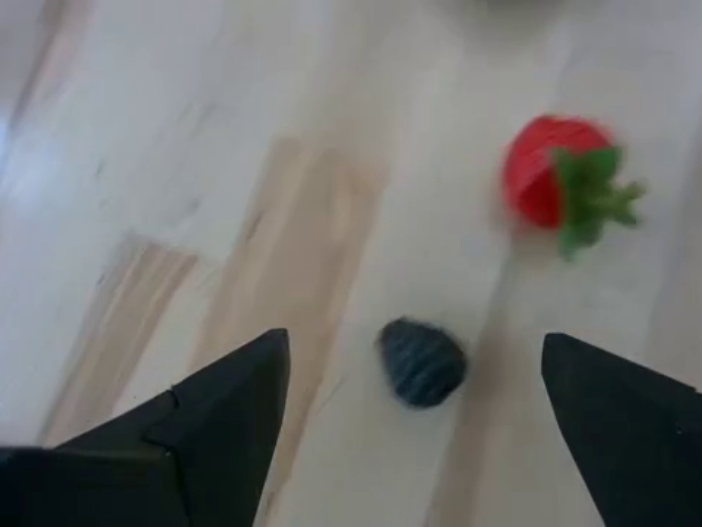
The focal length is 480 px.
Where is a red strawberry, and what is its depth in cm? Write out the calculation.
Pixel: (563, 195)
Endpoints: (521, 132), (606, 218)
Size in pixels = √((606 - 521)² + (218 - 132)²) = 121 px
Physical size ≈ 3.5 cm
Distance from the camera = focal length · physical size / size in pixels = 480 · 3.5 / 121 = 13.9 cm
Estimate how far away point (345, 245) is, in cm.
15.8
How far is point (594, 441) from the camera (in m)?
0.09
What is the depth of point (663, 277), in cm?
14.6
